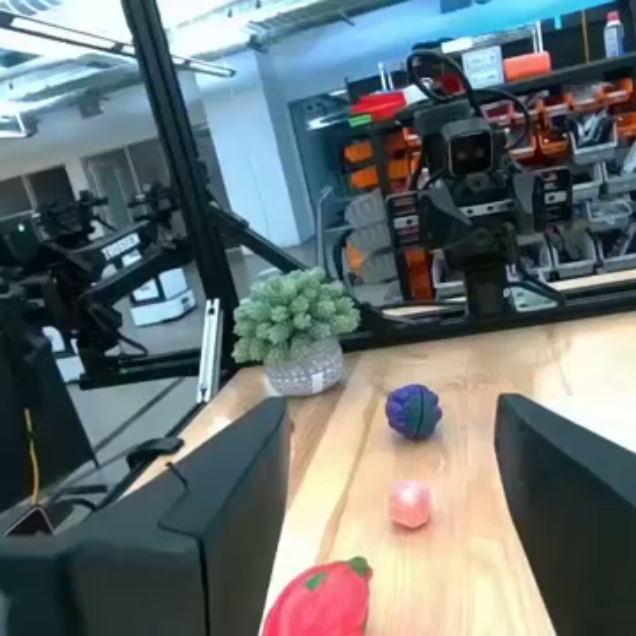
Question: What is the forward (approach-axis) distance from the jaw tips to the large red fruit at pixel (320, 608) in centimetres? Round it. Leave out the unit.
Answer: 13

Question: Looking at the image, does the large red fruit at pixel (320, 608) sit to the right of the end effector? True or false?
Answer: False

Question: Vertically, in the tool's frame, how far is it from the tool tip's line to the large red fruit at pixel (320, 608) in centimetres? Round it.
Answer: 18 down

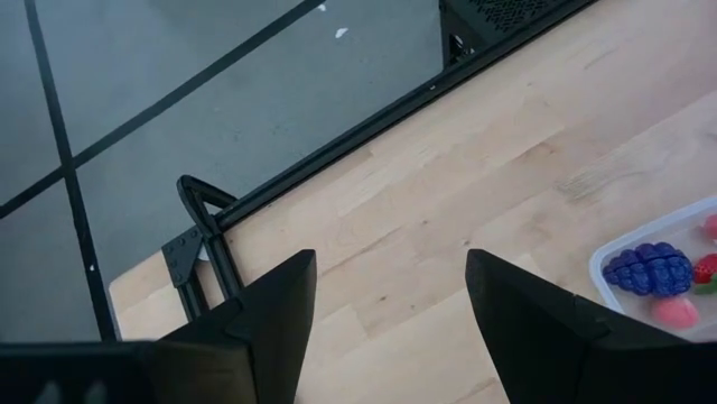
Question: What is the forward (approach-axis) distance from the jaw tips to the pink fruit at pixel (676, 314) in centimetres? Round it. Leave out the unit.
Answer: 17

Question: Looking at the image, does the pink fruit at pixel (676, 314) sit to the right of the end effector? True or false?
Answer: True

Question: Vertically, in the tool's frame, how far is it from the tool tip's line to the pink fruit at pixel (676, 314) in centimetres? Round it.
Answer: 14 down

